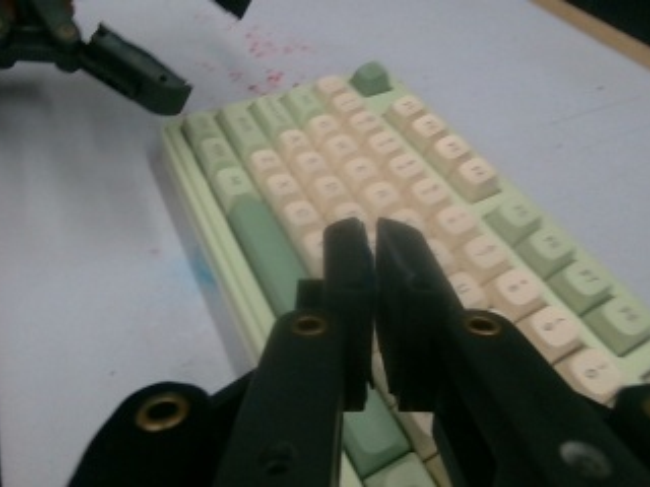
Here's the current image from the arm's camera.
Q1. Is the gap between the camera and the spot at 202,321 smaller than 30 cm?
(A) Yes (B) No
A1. A

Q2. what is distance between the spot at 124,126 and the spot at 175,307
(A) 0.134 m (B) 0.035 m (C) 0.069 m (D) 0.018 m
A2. A

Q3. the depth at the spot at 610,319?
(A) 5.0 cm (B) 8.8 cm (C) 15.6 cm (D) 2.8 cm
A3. C

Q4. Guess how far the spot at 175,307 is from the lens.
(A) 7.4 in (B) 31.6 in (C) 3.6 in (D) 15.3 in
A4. A

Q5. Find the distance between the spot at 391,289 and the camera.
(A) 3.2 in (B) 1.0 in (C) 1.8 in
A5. A

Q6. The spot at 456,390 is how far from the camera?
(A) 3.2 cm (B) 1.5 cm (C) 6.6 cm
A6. C

